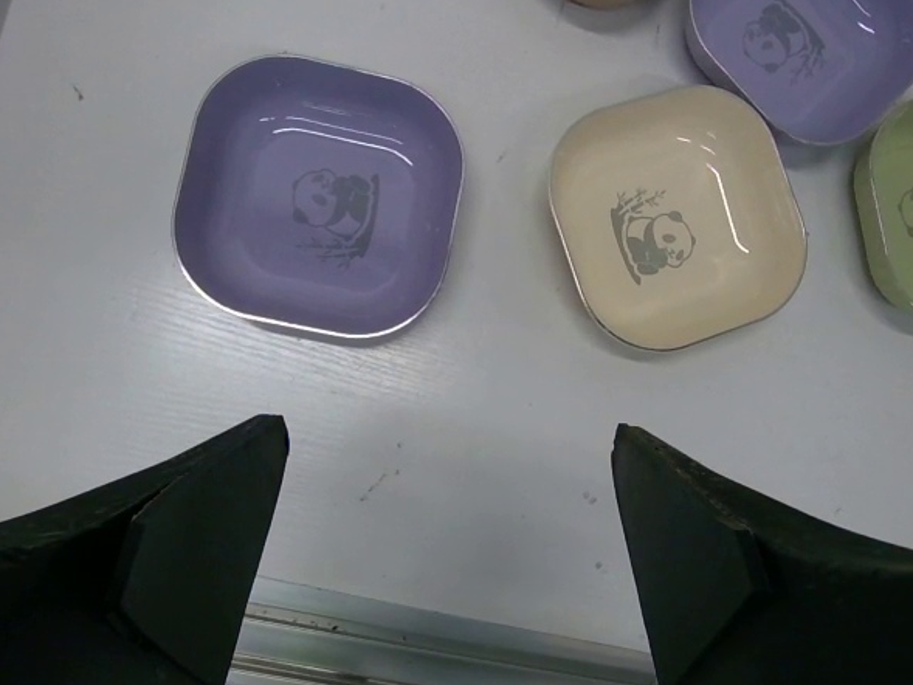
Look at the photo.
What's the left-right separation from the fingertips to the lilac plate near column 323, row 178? Left by 8.0 cm
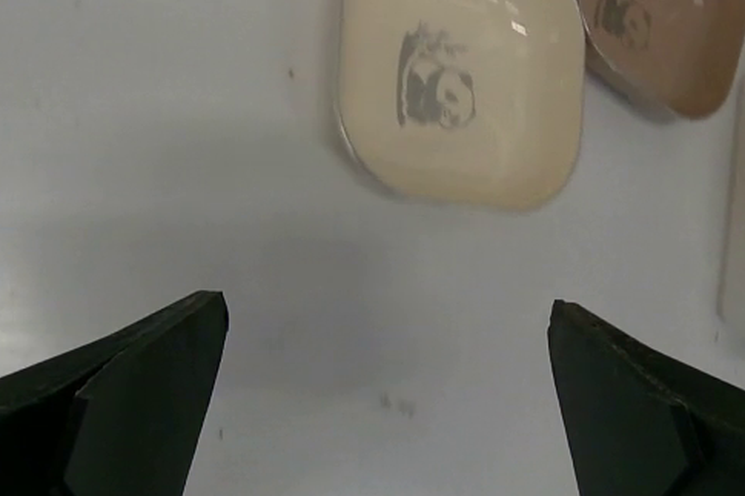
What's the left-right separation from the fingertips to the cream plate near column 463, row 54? Right by 3.5 cm
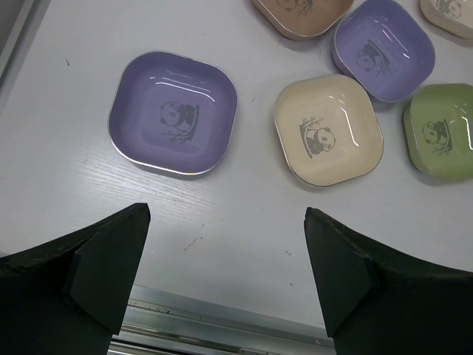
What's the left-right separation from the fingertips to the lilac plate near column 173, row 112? Left by 7.7 cm
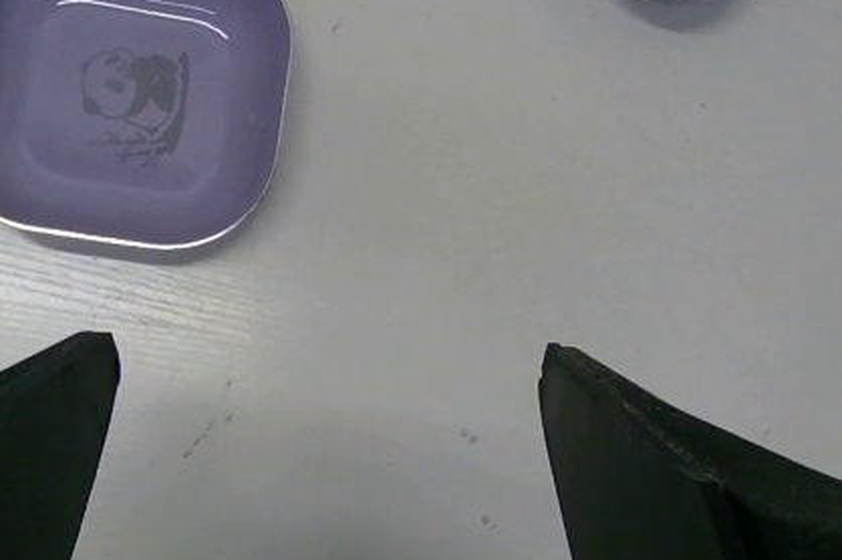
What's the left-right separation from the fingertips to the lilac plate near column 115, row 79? Left by 10.7 cm
